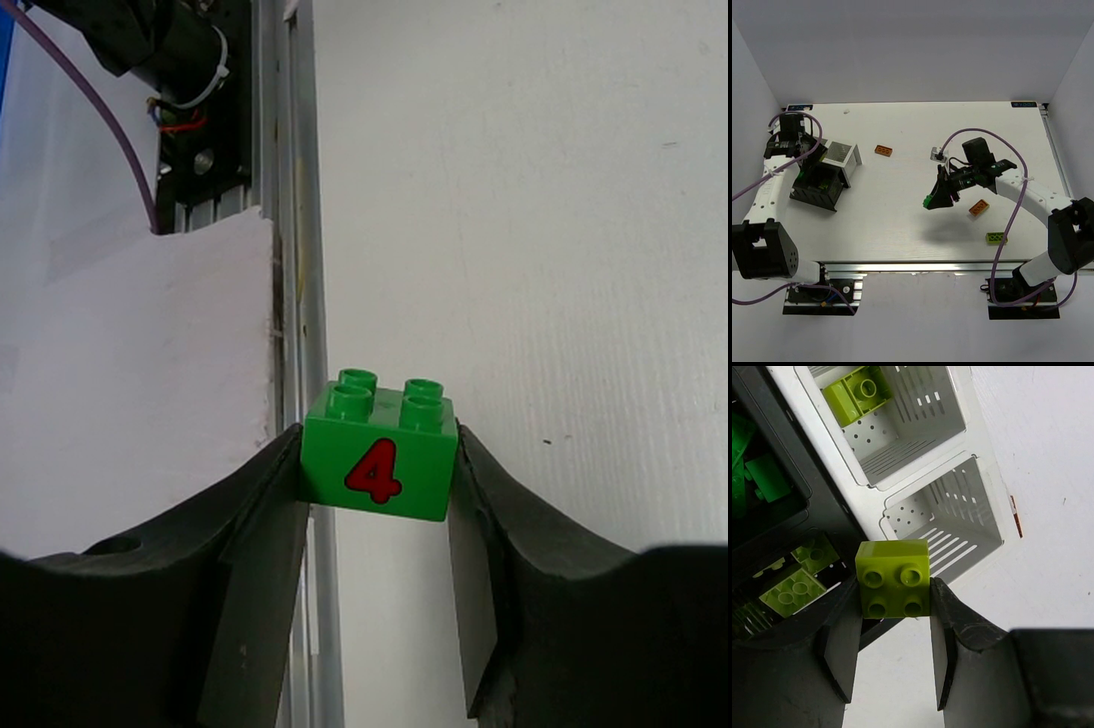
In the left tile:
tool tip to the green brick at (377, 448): 1.1 in.
